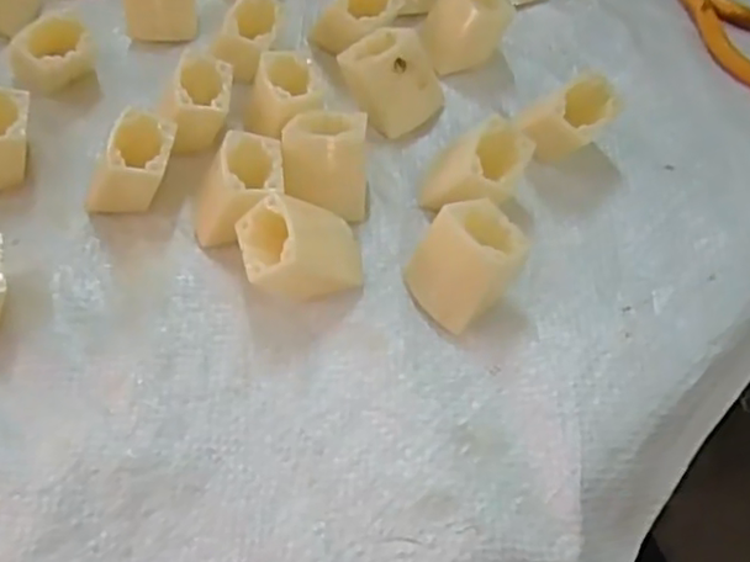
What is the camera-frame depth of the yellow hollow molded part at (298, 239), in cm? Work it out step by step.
Edge pixels: (239, 245), (358, 245)
Actual size across the line of sight ≈ 4.9 cm
Size in the image = 358 − 239 = 119 px
Focal length ≈ 760 px
Depth = focal length × actual size / size in the image = 760 × 4.9 / 119 = 31.3 cm
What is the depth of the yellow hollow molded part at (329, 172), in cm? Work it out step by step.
Edge pixels: (347, 112), (348, 221)
Actual size across the line of sight ≈ 4.8 cm
Size in the image = √((348 − 347)² + (221 − 112)²) = 109 px
Depth = focal length × actual size / size in the image = 760 × 4.8 / 109 = 33.5 cm
